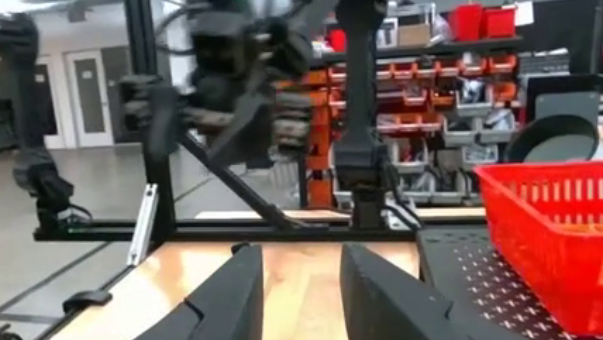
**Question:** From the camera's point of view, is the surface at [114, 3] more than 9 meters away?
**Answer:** No

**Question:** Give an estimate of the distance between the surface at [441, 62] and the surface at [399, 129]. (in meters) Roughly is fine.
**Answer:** Approx. 0.4 meters

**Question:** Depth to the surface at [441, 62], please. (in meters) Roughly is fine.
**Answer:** Approx. 2.2 meters

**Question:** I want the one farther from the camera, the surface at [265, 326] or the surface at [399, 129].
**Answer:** The surface at [399, 129]

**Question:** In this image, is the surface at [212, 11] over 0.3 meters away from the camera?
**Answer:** Yes

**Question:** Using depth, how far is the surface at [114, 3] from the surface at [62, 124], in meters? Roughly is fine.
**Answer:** Approx. 1.5 meters

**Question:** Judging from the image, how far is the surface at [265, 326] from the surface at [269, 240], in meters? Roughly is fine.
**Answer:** Approx. 0.3 meters

